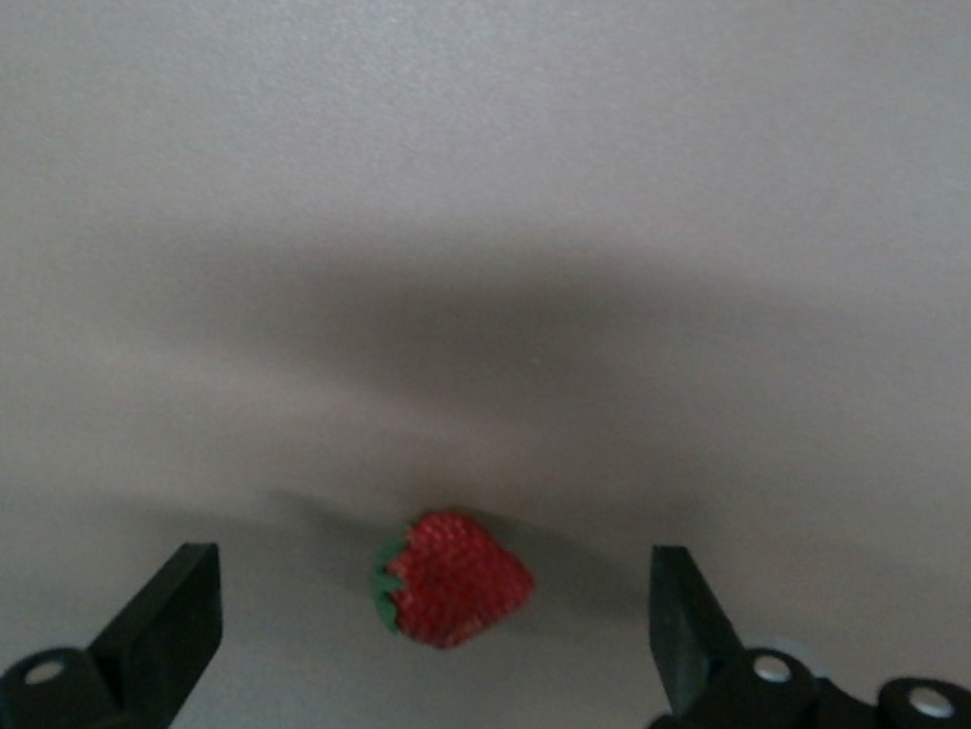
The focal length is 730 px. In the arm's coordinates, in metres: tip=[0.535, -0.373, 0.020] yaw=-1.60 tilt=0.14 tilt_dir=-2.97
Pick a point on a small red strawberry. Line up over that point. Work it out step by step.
Small red strawberry: at (446, 583)
Where the gripper would land: (438, 535)
Offset right in the picture ≈ 0.001 m
Offset up in the picture ≈ -0.009 m
Picture right, in the arm's axes = (cos(yaw), sin(yaw)) = (cos(-1.60), sin(-1.60)) = (-0.029, -1.000)
Picture up, in the arm's axes = (-sin(yaw), cos(yaw)) = (1.000, -0.029)
Move = offset right × picture right + offset up × picture up = 0.001 × (-0.029, -1.000) + (-0.009) × (1.000, -0.029) = (-0.009, -0.001) m
Target = tip + move = (0.535, -0.373) + (-0.009, -0.001) = (0.526, -0.374) m
Length of the move = √((-0.009)² + (-0.001)²) = 0.009 m
Lined up before moving (within 0.02 m)? 0.009 < 0.02, so yes
